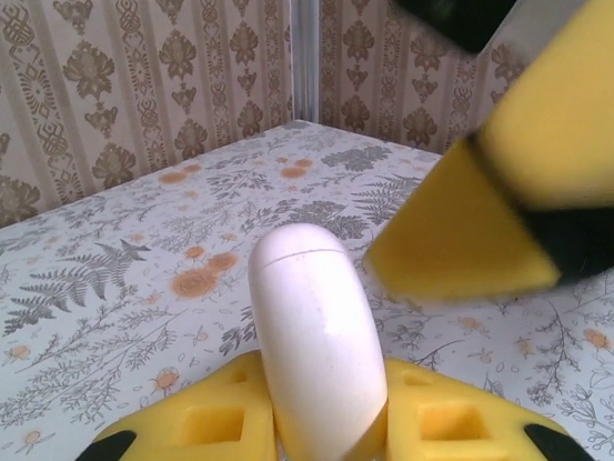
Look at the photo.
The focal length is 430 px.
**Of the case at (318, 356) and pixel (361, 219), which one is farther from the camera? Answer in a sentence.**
Comparing how far pixel (361, 219) and the case at (318, 356) are from the camera, the farther is pixel (361, 219).

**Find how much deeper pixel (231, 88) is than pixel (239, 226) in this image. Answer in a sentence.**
The additional distance from the camera to pixel (231, 88), beyond pixel (239, 226), is 9 inches.

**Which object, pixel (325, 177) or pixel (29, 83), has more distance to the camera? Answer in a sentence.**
Of pixel (325, 177) and pixel (29, 83), the more remote from the camera is pixel (325, 177).

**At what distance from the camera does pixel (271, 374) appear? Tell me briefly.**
The distance between the lens and pixel (271, 374) is 3 inches.

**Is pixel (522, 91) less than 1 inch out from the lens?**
no

